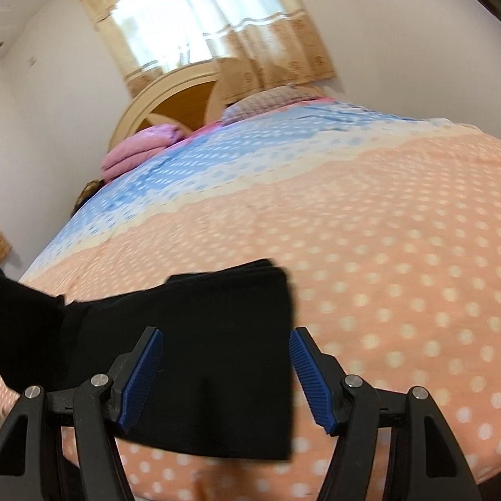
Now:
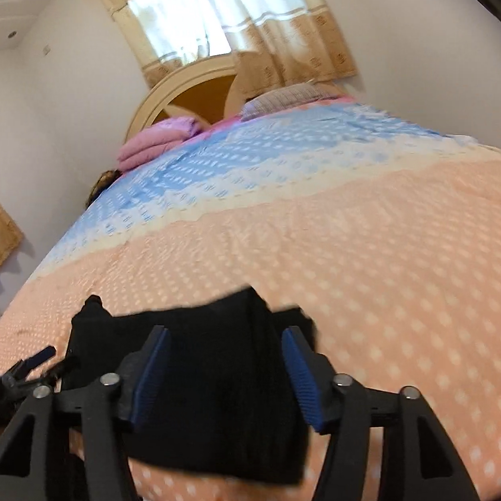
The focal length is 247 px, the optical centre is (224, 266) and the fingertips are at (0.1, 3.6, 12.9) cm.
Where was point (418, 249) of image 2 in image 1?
[395, 205]
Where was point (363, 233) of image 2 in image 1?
[338, 199]
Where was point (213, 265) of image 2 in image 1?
[191, 244]
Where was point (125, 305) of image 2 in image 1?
[104, 291]
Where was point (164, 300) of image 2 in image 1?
[142, 280]
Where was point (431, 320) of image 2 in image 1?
[414, 272]
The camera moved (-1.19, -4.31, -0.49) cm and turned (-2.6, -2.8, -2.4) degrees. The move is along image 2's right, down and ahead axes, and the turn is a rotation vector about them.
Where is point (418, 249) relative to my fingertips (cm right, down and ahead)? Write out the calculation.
Same point in image 1: (395, 205)
Lens distortion: too large to triangulate
Depth ≈ 18.2 cm
Right of the camera ≈ 18.7 cm
Down from the camera ≈ -1.7 cm
Offset = (right, down, depth) - fingertips = (18.7, -1.7, 18.2) - (0.1, 3.6, 12.9) = (18.6, -5.3, 5.3) cm
Between the fingers? no
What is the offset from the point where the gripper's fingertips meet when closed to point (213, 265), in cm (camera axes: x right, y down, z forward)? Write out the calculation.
Same point in image 1: (191, 244)
Lens distortion: small
Without the rotation = (191, 244) rotated by (2.6, 2.8, 2.4) degrees = (204, 232)
Disparity in y = 232 - 265 = -33 px
Pixels from centre = 232 - 266 = -34 px
Depth = (focal length * move down - pixels from centre * move ahead) / disparity = (247 * (-4.31) - (-34) * (-0.49)) / (-33) = (-1064.57 - 16.66) / (-33) = -1081.23 / (-33) = 32.8 cm
Right of the camera = (x - centre x) * depth / focal length = (213 - 224) * 32.8 / 247 = -1.5 cm
Down from the camera = (y - centre y) * depth / focal length = (265 - 266) * 32.8 / 247 = -0.1 cm
Offset = (right, down, depth) - fingertips = (-1.5, -0.1, 32.8) - (0.1, 3.6, 12.9) = (-1.6, -3.7, 19.9) cm
Between the fingers? no
